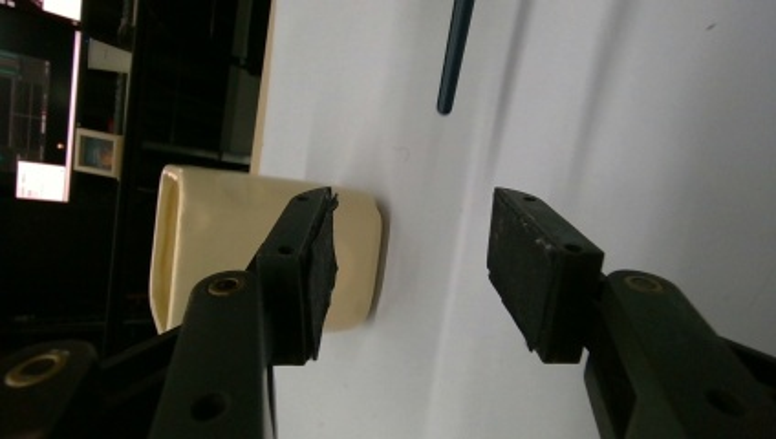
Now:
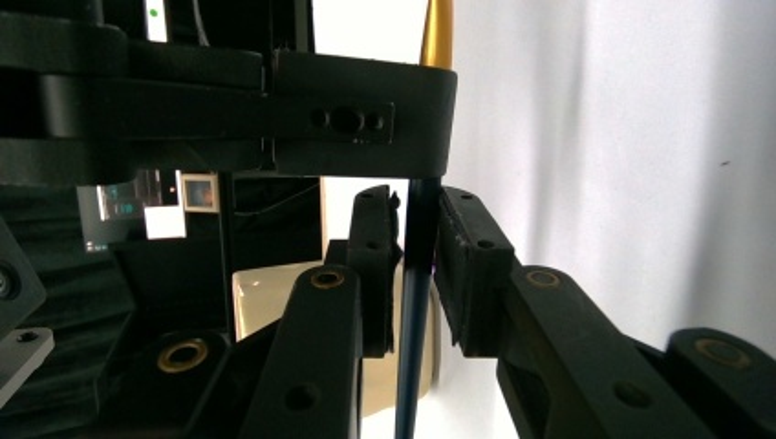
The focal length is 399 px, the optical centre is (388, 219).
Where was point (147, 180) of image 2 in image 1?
[28, 128]
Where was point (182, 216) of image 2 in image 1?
[67, 178]
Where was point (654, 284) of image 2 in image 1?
[636, 148]
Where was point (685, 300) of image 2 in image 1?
[665, 156]
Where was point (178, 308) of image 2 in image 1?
[39, 285]
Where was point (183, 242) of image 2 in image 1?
[64, 206]
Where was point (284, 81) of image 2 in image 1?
moved
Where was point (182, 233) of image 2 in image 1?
[63, 197]
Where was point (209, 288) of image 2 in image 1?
[86, 266]
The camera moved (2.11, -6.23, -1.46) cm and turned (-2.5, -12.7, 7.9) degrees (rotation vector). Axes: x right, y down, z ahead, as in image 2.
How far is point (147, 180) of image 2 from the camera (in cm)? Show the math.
Match in image 1: (28, 128)
Lens distortion: small
Corrected for the turn = (28, 128) rotated by (2.5, 12.7, -7.9) degrees = (153, 163)
Disparity in y = 163 - 180 = -17 px
Pixels from centre = 163 - 219 = -56 px
Depth = (focal length * move down - pixels from centre * move ahead) / disparity = (399 * (-6.23) - (-56) * (-1.46)) / (-17) = (-2485.77 - 81.76) / (-17) = -2567.53 / (-17) = 151.0 cm
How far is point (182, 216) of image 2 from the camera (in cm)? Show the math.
Match in image 1: (67, 178)
Lens distortion: small
Corrected for the turn = (67, 178) rotated by (2.5, 12.7, -7.9) degrees = (188, 200)
Disparity in y = 200 - 216 = -16 px
Pixels from centre = 200 - 219 = -19 px
Depth = (focal length * move down - pixels from centre * move ahead) / disparity = (399 * (-6.23) - (-19) * (-1.46)) / (-16) = (-2485.77 - 27.74) / (-16) = -2513.51 / (-16) = 157.1 cm
